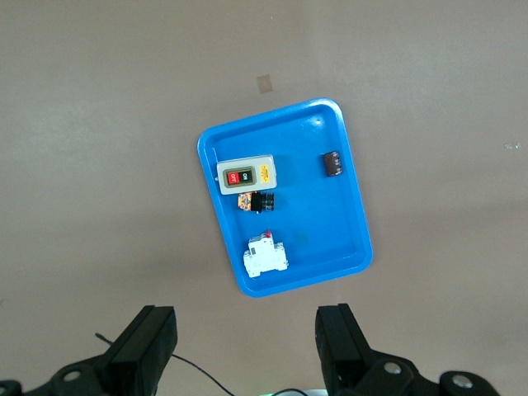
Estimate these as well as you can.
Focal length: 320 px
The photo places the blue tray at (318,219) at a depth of 62.2 centimeters.
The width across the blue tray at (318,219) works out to 26.3 centimeters.
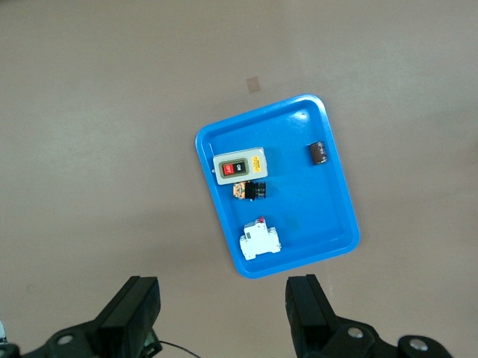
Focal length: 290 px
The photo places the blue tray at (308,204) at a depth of 61.1 centimeters.
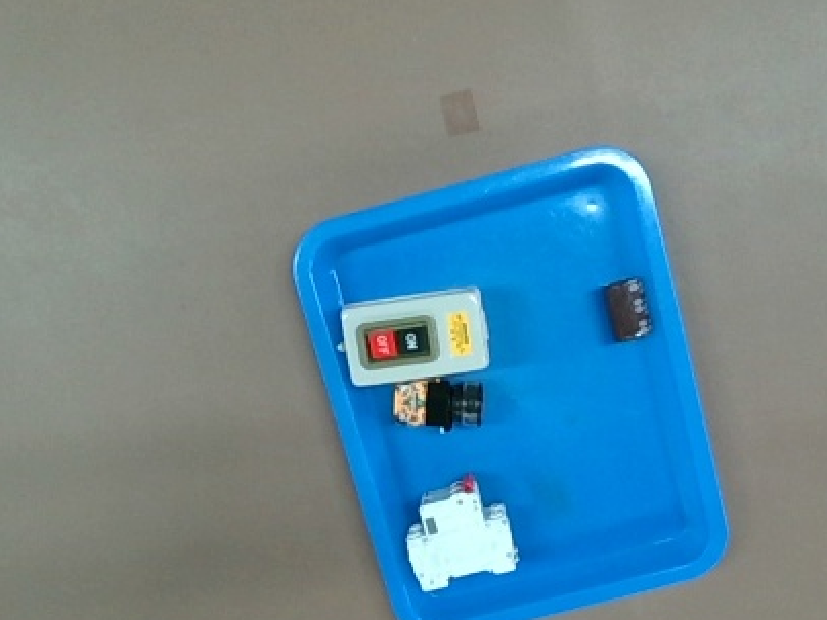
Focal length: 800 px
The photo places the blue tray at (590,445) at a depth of 62.2 centimeters.
